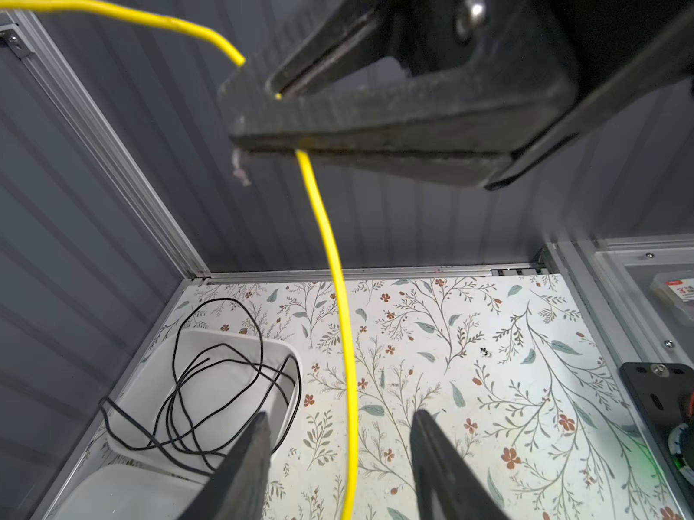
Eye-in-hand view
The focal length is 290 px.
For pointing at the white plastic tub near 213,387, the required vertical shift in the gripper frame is down.
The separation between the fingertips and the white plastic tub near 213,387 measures 42.4cm.
